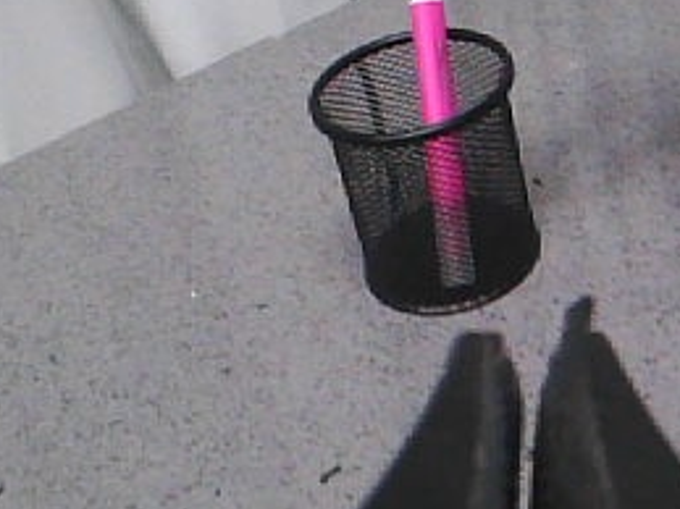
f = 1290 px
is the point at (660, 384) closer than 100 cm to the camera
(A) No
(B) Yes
B
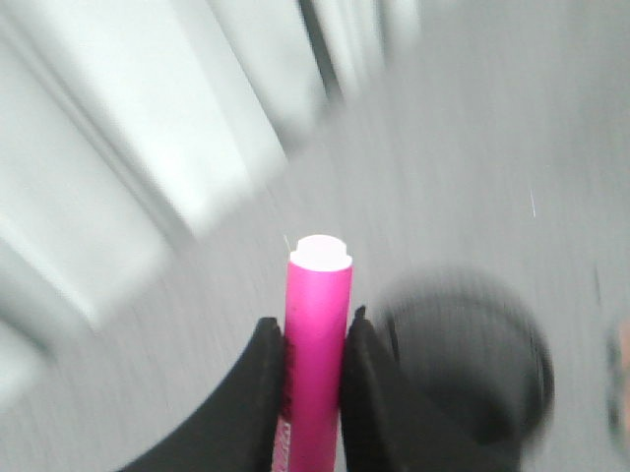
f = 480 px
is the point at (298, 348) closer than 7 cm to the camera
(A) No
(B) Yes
A
